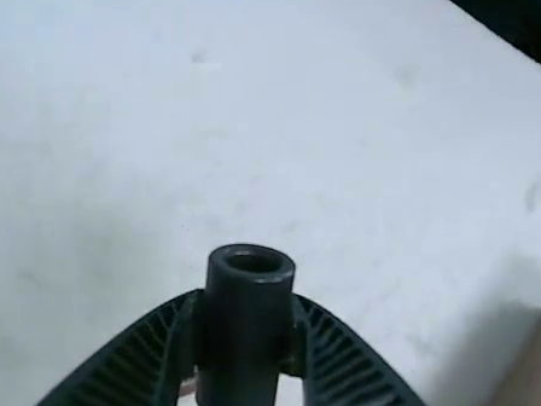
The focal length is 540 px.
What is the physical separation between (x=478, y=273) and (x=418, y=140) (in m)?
0.09

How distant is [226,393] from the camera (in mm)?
129

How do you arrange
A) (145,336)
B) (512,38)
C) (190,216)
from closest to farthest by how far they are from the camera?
(145,336) → (190,216) → (512,38)

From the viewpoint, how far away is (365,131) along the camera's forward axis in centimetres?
33.3

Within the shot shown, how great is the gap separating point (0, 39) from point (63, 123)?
0.227 feet

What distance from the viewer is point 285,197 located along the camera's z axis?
292 millimetres

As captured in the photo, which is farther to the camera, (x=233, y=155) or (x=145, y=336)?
(x=233, y=155)

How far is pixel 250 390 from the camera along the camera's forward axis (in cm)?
12.9

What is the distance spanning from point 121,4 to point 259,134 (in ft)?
0.41

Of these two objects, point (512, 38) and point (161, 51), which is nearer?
point (161, 51)

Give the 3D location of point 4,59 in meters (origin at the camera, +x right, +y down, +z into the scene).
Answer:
(-0.145, -0.078, 0.298)

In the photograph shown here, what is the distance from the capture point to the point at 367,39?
38.1cm

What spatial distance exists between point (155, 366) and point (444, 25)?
0.38m

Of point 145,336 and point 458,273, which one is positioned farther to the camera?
point 458,273

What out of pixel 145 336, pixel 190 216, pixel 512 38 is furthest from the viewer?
pixel 512 38

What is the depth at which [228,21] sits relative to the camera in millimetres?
357

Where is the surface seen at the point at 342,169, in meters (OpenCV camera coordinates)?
(0.041, -0.019, 0.312)

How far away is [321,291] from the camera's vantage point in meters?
0.27

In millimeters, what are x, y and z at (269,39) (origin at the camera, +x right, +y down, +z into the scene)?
(0, -106, 357)

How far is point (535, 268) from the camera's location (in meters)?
0.31

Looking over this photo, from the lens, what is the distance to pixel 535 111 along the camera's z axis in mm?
382

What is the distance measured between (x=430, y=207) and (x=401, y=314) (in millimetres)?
72

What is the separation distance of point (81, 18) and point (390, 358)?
26.0 cm
